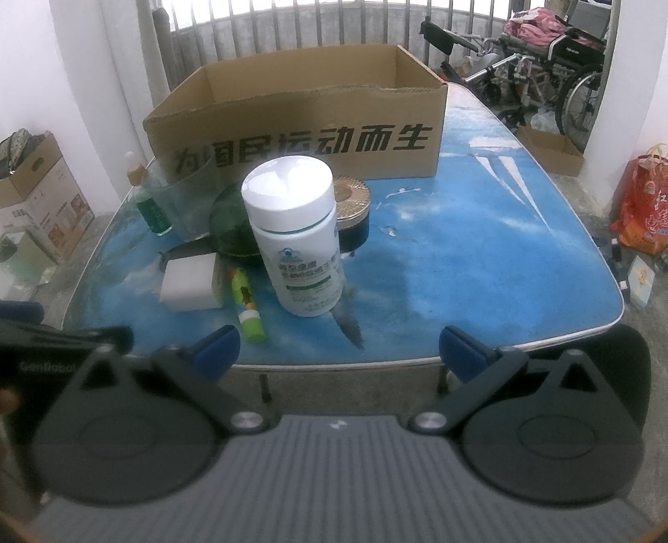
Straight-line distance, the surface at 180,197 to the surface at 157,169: 5.7 cm.
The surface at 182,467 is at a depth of 4.2 cm.
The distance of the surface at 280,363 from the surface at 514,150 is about 43.5 cm.
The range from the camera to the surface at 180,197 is 24.3 cm.
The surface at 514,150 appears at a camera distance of 40.5 cm.
